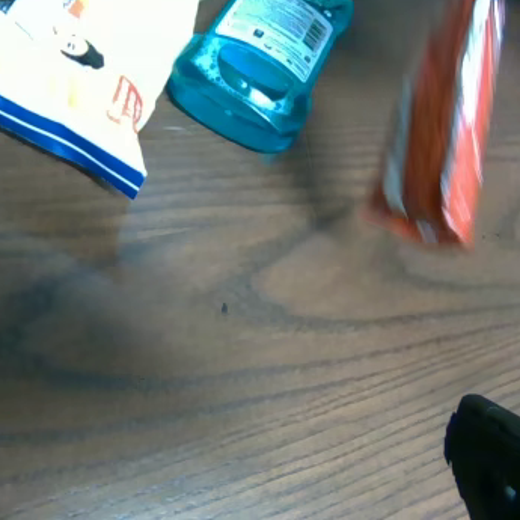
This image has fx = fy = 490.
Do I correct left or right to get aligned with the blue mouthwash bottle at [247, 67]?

right

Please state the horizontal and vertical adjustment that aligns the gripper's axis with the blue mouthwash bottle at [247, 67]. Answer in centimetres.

1.8 to the right, then 4.5 up

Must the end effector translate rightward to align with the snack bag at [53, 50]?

No

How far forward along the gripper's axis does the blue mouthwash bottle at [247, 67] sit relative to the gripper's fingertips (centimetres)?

20.5

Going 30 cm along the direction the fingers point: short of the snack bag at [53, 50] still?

No

